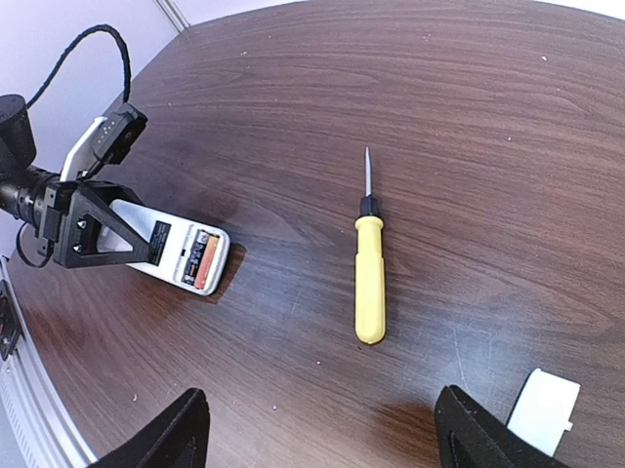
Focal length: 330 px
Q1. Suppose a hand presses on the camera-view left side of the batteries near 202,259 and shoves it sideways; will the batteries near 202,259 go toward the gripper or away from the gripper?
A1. Toward the gripper.

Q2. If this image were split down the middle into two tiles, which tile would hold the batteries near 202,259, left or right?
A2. Left.

